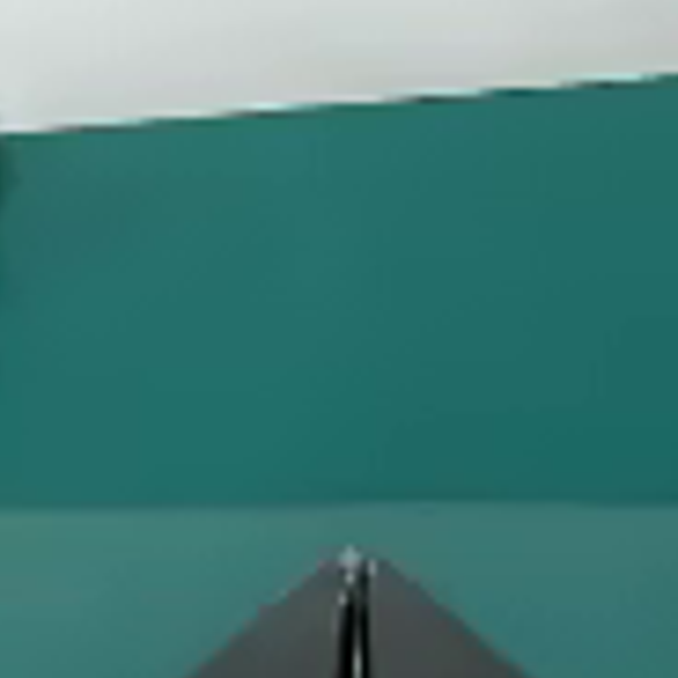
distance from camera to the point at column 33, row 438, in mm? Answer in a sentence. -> In camera coordinates, the point at column 33, row 438 has a depth of 840 mm.
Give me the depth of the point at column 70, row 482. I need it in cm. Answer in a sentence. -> Seen from the camera, the point at column 70, row 482 lies at a depth of 81.1 cm.
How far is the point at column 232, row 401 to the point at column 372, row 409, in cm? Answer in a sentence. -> The distance of the point at column 232, row 401 from the point at column 372, row 409 is about 7.3 cm.
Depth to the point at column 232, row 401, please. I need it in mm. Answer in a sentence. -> The distance from the camera to the point at column 232, row 401 is 822 mm.
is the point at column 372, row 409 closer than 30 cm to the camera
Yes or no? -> no
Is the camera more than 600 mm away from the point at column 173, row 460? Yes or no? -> yes
